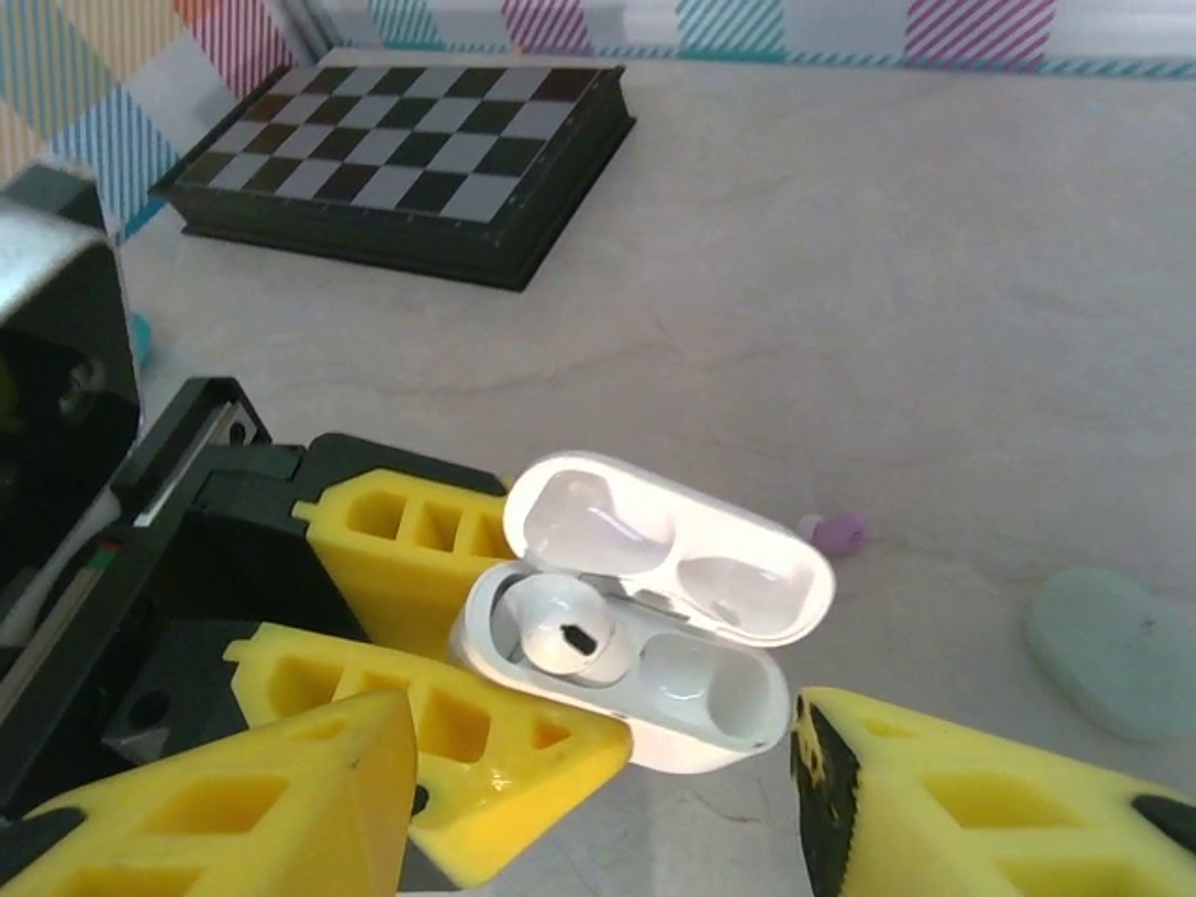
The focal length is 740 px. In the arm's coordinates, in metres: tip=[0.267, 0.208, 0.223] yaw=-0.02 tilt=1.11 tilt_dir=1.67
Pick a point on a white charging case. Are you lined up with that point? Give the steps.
White charging case: pixel (645, 654)
Where the gripper would land if lowered vertically: (741, 895)
Error right in the picture ≈ 0.002 m
Error up in the picture ≈ 0.018 m
Picture right, in the arm's axes = (cos(yaw), sin(yaw)) = (cos(-0.02), sin(-0.02)) = (1.000, -0.020)
Picture up, in the arm's axes = (-sin(yaw), cos(yaw)) = (0.020, 1.000)
Move = error right × picture right + error up × picture up = 0.002 × (1.000, -0.020) + 0.018 × (0.020, 1.000) = (0.002, 0.018) m
New position = tip + move = (0.267, 0.208) + (0.002, 0.018) = (0.269, 0.226) m
Length of the move = √(0.002² + 0.018²) = 0.018 m
Lined up (within 0.02 m)? 0.018 < 0.02, so yes
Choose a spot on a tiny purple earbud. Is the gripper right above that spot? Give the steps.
Tiny purple earbud: pixel (836, 535)
Where the gripper would land if lowered vertically: (741, 895)
Error right in the picture ≈ 0.056 m
Error up in the picture ≈ 0.128 m
Picture right, in the arm's axes = (cos(yaw), sin(yaw)) = (cos(-0.02), sin(-0.02)) = (1.000, -0.020)
Picture up, in the arm's axes = (-sin(yaw), cos(yaw)) = (0.020, 1.000)
Move = error right × picture right + error up × picture up = 0.056 × (1.000, -0.020) + 0.128 × (0.020, 1.000) = (0.059, 0.127) m
New position = tip + move = (0.267, 0.208) + (0.059, 0.127) = (0.326, 0.335) m
Length of the move = √(0.059² + 0.127²) = 0.140 m
Lined up (within 0.02 m)? 0.140 ≥ 0.02, so no
